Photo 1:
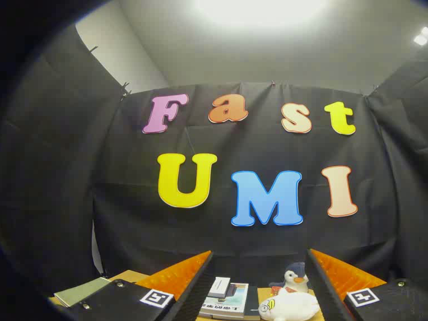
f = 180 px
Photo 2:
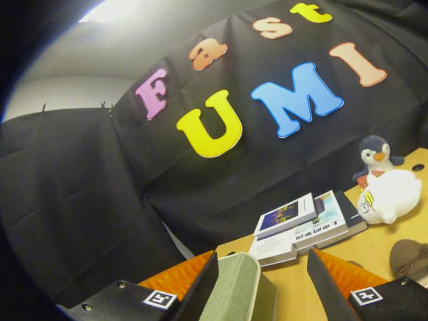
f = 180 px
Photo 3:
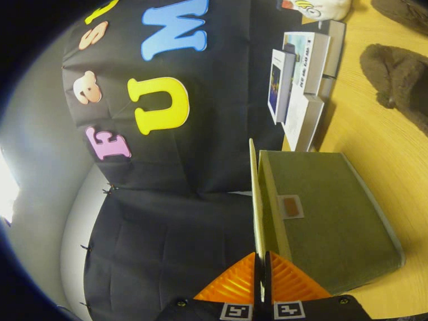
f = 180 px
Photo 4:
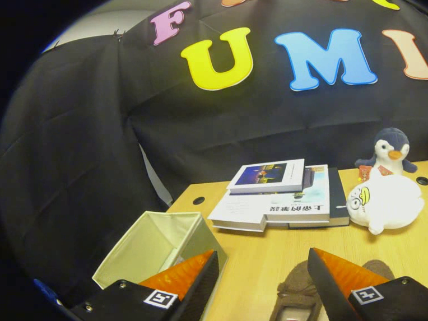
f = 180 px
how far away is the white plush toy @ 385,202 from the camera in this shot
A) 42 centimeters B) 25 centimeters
B) 25 centimeters
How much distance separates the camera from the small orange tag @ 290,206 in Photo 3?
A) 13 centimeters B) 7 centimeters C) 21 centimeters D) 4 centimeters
C) 21 centimeters
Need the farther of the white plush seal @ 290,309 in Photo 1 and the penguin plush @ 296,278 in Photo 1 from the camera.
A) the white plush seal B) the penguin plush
B) the penguin plush
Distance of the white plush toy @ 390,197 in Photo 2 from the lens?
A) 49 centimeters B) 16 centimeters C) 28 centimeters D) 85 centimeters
C) 28 centimeters
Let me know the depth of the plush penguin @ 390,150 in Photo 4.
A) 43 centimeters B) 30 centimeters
B) 30 centimeters
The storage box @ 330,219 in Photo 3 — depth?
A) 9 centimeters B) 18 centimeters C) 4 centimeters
B) 18 centimeters
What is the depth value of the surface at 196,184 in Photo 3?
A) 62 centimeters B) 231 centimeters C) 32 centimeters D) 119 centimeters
D) 119 centimeters
